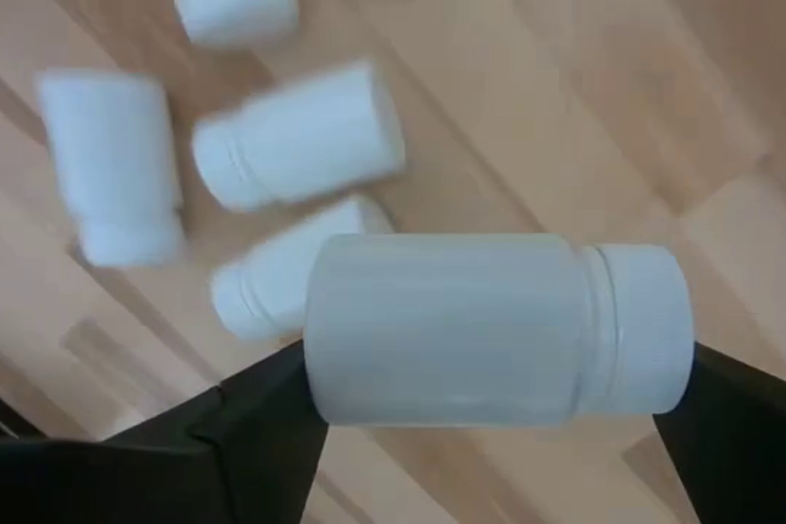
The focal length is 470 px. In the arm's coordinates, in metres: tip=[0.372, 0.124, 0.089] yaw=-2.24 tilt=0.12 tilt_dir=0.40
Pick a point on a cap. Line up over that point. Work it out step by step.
Cap: at (233, 187)
Spot straight below the gripper: (490, 344)
Error right in the picture ≈ -0.095 m
Error up in the picture ≈ 0.025 m
Picture right, in the arm's axes = (cos(yaw), sin(yaw)) = (cos(-2.24), sin(-2.24)) = (-0.620, -0.784)
Picture up, in the arm's axes = (-sin(yaw), cos(yaw)) = (0.784, -0.620)
Move = error right * picture right + error up * picture up = -0.095 * (-0.620, -0.784) + 0.025 * (0.784, -0.620) = (0.079, 0.059) m
New position = tip + move = (0.372, 0.124) + (0.079, 0.059) = (0.451, 0.183) m
Length of the move = sqrt(0.079^2 + 0.059^2) = 0.099 m
Lined up already (within 0.02 m)? 0.099 >= 0.02, so no
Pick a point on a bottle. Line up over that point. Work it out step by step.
Bottle: at (479, 329)
Spot straight below the gripper: (490, 344)
Error right in the picture ≈ -0.003 m
Error up in the picture ≈ 0.015 m
Picture right, in the arm's axes = (cos(yaw), sin(yaw)) = (cos(-2.24), sin(-2.24)) = (-0.620, -0.784)
Picture up, in the arm's axes = (-sin(yaw), cos(yaw)) = (0.784, -0.620)
Move = error right * picture right + error up * picture up = -0.003 * (-0.620, -0.784) + 0.015 * (0.784, -0.620) = (0.014, -0.007) m
New position = tip + move = (0.372, 0.124) + (0.014, -0.007) = (0.386, 0.117) m
Length of the move = sqrt(0.014^2 + (-0.007)^2) = 0.016 m
Lined up already (within 0.02 m)? 0.016 < 0.02, so yes
